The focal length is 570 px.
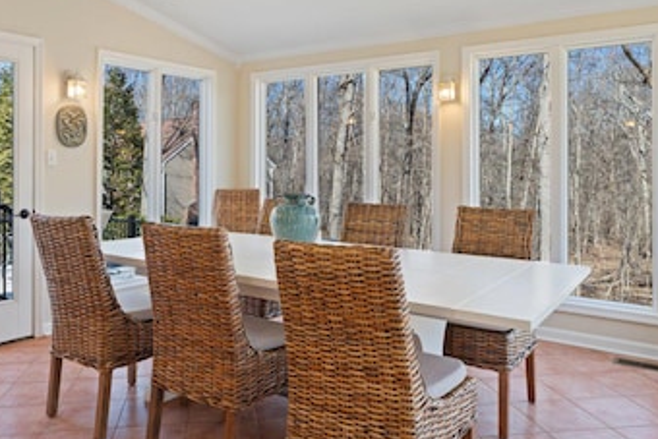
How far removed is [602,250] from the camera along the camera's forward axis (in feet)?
13.3

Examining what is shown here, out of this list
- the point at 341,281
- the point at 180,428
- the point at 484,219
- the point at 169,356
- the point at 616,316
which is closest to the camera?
the point at 341,281

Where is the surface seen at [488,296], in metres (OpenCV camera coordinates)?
(0.55, 0.26, 2.08)

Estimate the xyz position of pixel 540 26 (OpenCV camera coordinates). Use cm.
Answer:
(149, -138, 405)

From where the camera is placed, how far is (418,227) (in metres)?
4.75

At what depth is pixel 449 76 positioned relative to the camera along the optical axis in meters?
4.42

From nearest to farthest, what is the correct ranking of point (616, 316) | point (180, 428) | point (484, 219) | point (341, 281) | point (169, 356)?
point (341, 281) < point (169, 356) < point (180, 428) < point (484, 219) < point (616, 316)

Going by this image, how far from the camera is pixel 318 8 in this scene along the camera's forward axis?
433cm

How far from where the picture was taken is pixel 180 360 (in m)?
2.31

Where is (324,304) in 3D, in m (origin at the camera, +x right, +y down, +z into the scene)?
(-0.02, 0.25, 1.76)

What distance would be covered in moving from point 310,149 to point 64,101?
6.99 ft

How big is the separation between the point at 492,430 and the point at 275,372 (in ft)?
3.82

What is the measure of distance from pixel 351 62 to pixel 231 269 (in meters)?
3.23

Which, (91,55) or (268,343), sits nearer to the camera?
(268,343)

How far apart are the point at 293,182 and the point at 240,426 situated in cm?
285

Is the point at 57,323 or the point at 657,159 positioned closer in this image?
the point at 57,323

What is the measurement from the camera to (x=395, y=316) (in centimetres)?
166

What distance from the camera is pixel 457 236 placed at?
3.42 m

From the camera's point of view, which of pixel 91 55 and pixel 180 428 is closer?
pixel 180 428

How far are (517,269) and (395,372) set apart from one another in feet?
3.79

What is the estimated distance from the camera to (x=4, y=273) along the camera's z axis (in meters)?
3.92

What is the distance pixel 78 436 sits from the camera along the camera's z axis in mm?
2668

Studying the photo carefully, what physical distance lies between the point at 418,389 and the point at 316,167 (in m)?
3.64
